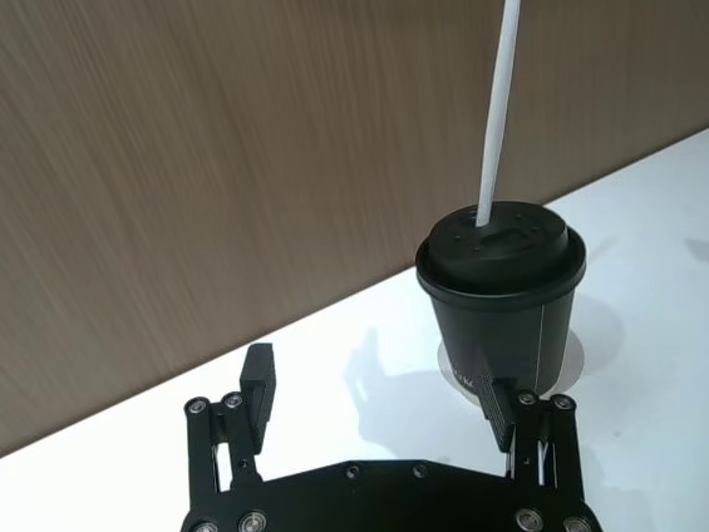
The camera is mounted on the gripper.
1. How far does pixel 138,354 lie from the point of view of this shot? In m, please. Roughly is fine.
0.38m
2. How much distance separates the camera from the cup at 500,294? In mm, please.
229mm
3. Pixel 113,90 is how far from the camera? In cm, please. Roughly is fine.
30cm
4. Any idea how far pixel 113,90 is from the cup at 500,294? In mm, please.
253mm
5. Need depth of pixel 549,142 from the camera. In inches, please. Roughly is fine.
19in
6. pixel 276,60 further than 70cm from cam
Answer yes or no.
No
